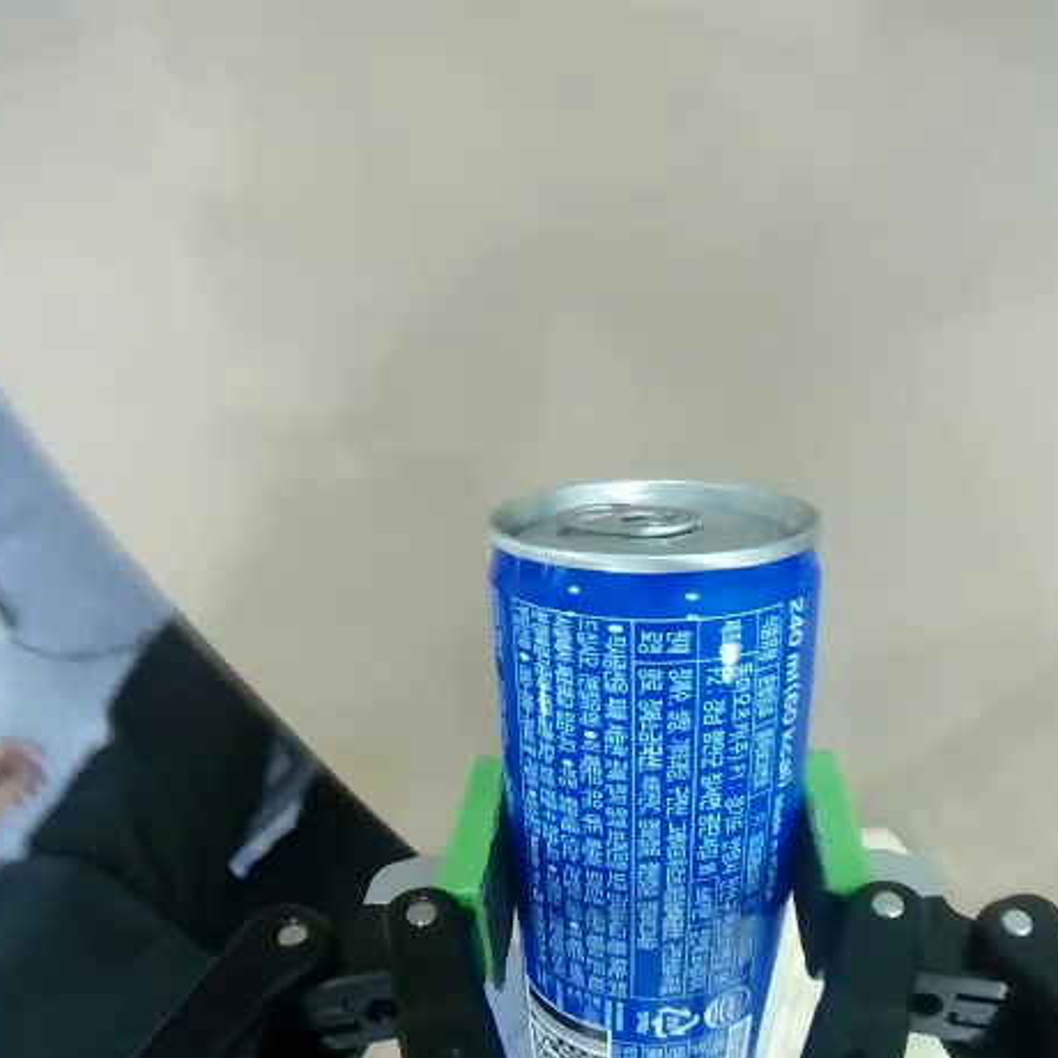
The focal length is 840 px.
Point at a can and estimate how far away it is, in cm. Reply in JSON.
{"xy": [652, 603], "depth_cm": 10.4}
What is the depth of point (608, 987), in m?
0.117
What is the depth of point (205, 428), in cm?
41.1
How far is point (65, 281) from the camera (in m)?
0.393
